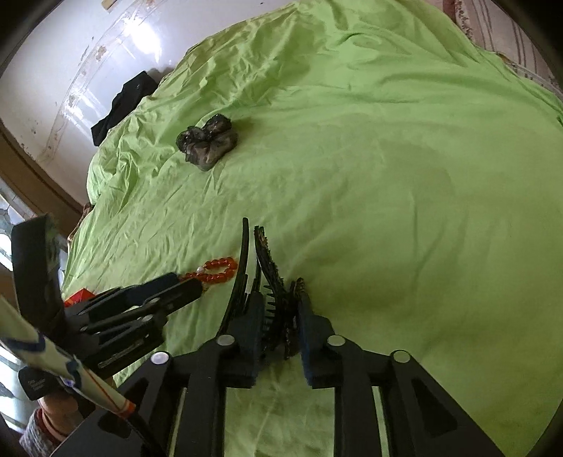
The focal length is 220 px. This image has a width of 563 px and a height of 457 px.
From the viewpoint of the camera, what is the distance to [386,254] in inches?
4.72

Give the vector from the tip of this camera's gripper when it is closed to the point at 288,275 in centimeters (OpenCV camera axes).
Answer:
(0.6, -1.3, 1.9)

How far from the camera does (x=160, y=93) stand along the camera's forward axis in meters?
0.342

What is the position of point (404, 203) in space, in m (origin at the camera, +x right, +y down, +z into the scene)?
(0.087, -0.027, 0.129)

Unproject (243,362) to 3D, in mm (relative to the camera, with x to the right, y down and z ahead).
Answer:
(-12, 43, 68)

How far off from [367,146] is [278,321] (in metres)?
0.167

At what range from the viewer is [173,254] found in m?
0.224

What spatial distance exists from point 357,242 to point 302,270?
1.63 inches

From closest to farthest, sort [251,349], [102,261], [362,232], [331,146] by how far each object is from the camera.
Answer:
[251,349]
[362,232]
[331,146]
[102,261]

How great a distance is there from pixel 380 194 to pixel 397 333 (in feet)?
0.317

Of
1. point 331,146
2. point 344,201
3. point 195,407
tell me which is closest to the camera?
point 195,407

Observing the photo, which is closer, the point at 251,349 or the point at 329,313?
the point at 251,349

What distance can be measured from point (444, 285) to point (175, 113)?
0.479m

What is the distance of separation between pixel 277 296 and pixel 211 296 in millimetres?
85

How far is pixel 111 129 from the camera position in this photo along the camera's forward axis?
447 mm

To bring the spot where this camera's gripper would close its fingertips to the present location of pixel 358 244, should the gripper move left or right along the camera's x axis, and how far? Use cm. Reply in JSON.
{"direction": "right", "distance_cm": 5.1}

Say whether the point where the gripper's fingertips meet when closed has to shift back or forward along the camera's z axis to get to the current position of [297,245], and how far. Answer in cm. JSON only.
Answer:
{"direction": "forward", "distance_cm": 2.9}

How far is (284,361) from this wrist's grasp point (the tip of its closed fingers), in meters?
0.037

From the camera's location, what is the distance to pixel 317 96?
0.852 feet

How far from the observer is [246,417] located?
10.2 cm

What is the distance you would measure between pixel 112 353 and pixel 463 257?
20.5cm

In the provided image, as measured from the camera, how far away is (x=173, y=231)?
0.249 metres

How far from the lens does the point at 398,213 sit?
128 millimetres

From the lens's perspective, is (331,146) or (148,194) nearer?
(331,146)

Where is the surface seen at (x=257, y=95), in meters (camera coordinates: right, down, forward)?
(-0.035, -0.247, 0.301)

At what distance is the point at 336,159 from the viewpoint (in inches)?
7.26

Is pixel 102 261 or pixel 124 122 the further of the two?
pixel 124 122
